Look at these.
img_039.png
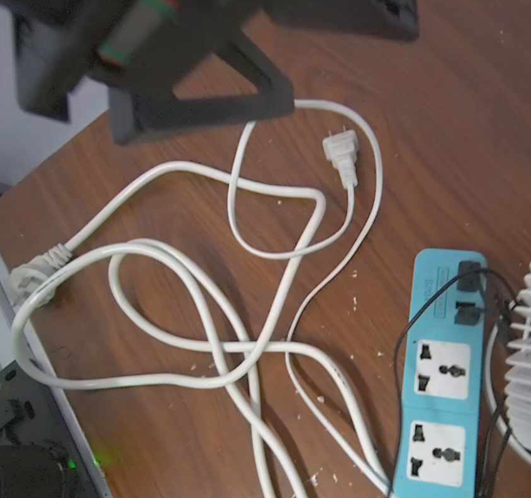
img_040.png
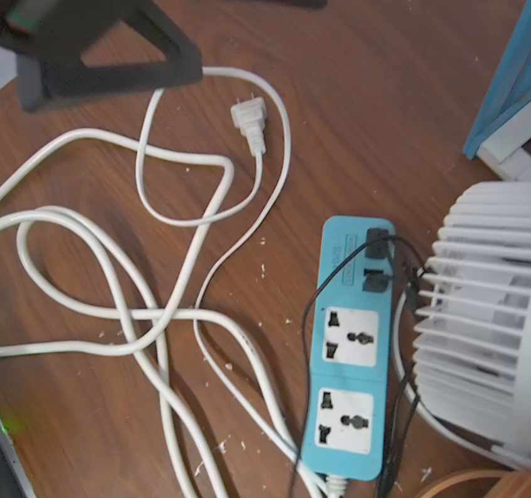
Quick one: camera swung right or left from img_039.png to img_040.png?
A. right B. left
A
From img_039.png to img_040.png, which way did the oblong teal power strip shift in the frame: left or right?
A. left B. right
A
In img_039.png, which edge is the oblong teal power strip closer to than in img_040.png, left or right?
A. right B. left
A
